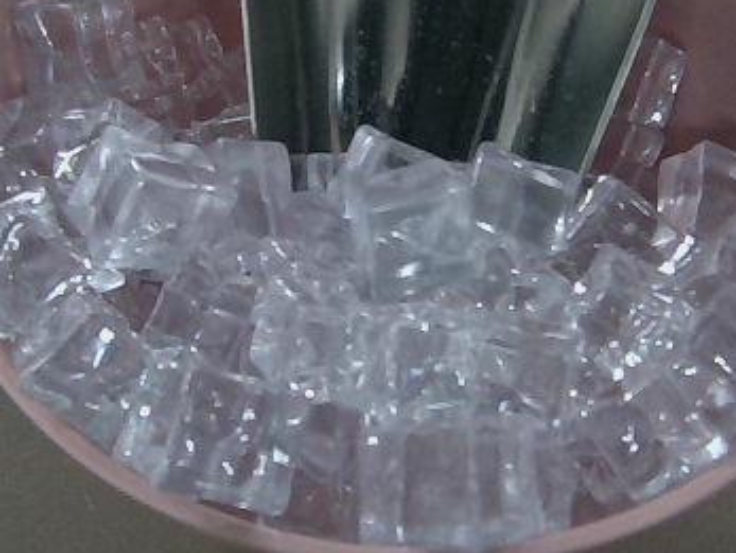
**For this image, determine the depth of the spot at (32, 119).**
Close to 23.3 cm.

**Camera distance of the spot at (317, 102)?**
Somewhere near 23.5 cm.

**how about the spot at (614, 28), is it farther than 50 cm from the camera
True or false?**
false

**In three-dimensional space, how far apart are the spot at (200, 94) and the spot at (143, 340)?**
Estimated: 9.8 cm.

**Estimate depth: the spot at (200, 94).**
26.6 cm or so.

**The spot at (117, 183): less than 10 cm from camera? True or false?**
false

